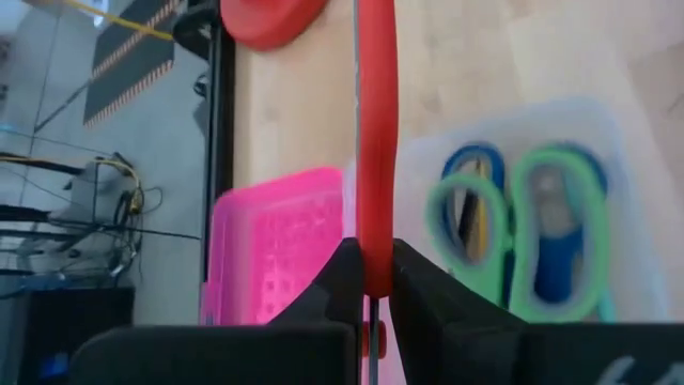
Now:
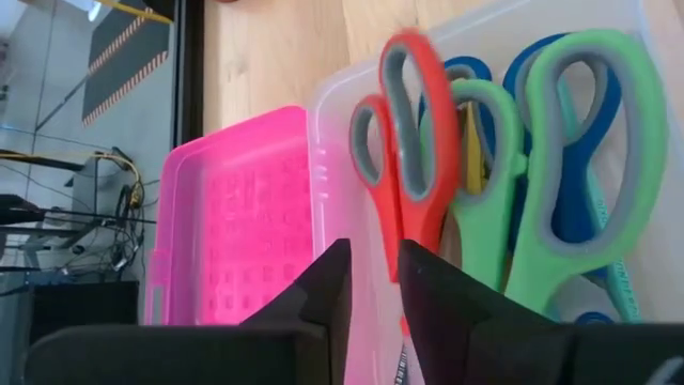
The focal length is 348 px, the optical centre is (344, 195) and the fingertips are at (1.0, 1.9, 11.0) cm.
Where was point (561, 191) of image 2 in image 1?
[542, 268]
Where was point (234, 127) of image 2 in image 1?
[275, 181]
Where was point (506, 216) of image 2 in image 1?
[499, 281]
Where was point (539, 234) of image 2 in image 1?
[525, 297]
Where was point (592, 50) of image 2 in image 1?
[557, 166]
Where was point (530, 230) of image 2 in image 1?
[518, 294]
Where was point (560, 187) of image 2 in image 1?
[539, 262]
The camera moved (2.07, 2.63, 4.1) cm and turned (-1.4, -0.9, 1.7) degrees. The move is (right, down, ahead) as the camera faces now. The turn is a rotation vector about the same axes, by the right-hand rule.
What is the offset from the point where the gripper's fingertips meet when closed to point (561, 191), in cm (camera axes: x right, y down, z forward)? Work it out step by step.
Match in image 1: (542, 268)
Lens distortion: small
Without the rotation = (542, 268) rotated by (1.4, 0.9, -1.7) degrees = (550, 254)
Disparity in y = 254 - 191 = 63 px
Pixels from centre = 254 - 195 = 59 px
Depth = (focal length * move down - pixels from centre * move ahead) / disparity = (348 * 2.63 - 59 * 4.1) / 63 = (915.24 - 241.9) / 63 = 673.34 / 63 = 10.7 cm
Right of the camera = (x - centre x) * depth / focal length = (561 - 344) * 10.7 / 348 = 6.7 cm
Down from the camera = (y - centre y) * depth / focal length = (191 - 195) * 10.7 / 348 = -0.1 cm
From the fingertips = (right, down, depth) - fingertips = (6.7, -0.1, 10.7) - (1.0, 1.9, 11.0) = (5.7, -2.0, -0.3) cm
Between the fingers? no
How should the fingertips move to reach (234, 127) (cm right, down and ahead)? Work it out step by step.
Match in image 1: (275, 181)
Lens distortion: small
Without the rotation = (275, 181) rotated by (1.4, 0.9, -1.7) degrees = (280, 174)
Disparity in y = 174 - 127 = 47 px
Pixels from centre = 174 - 195 = -21 px
Depth = (focal length * move down - pixels from centre * move ahead) / disparity = (348 * 2.63 - (-21) * 4.1) / 47 = (915.24 - (-86.1)) / 47 = 1001.34 / 47 = 21.3 cm
Right of the camera = (x - centre x) * depth / focal length = (234 - 344) * 21.3 / 348 = -6.7 cm
Down from the camera = (y - centre y) * depth / focal length = (127 - 195) * 21.3 / 348 = -4.2 cm
From the fingertips = (right, down, depth) - fingertips = (-6.7, -4.2, 21.3) - (1.0, 1.9, 11.0) = (-7.7, -6.1, 10.3) cm
Between the fingers? no
